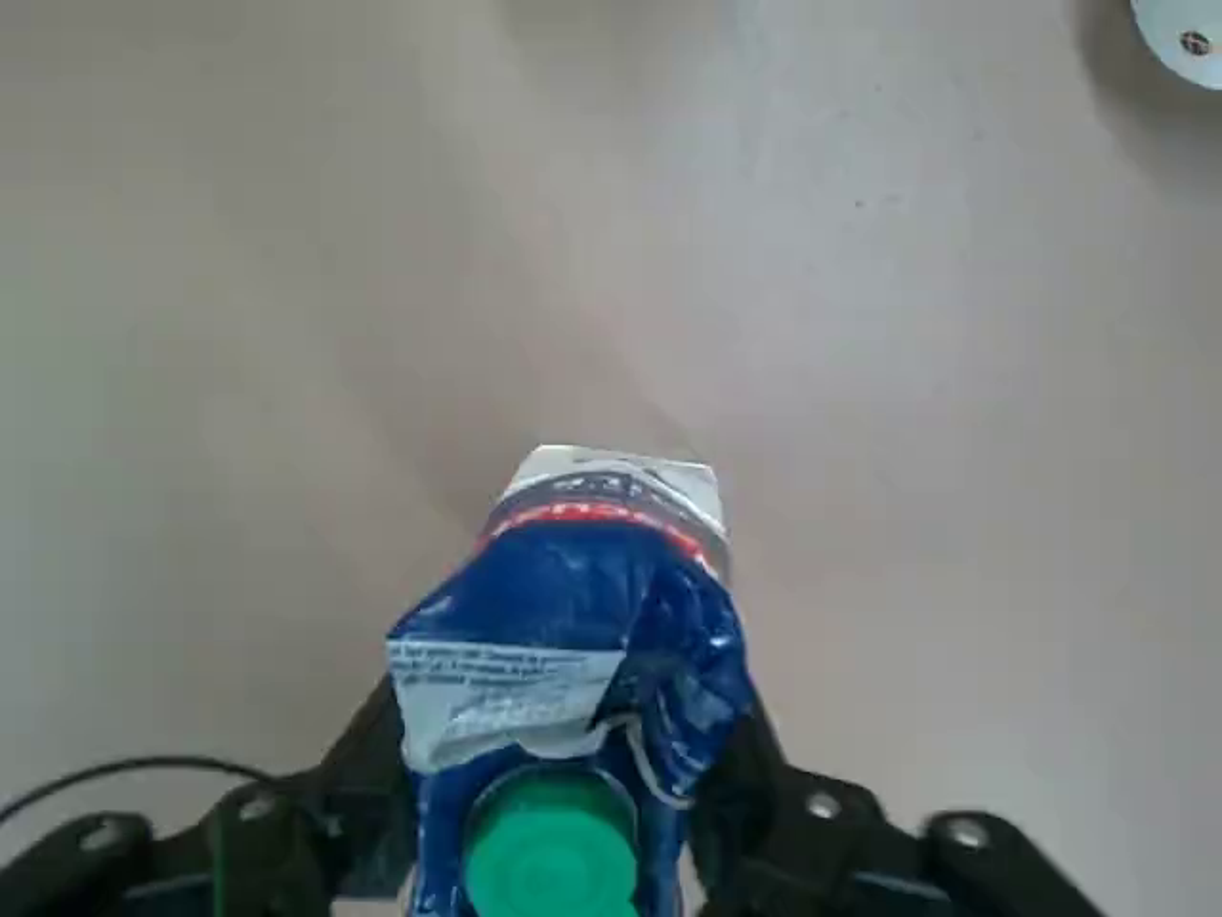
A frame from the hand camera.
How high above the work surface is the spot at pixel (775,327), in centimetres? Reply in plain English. Relative to the work surface, the height of the spot at pixel (775,327) is 0.0 centimetres.
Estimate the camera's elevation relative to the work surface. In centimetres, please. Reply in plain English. The lens's height over the work surface is 30.8 centimetres.
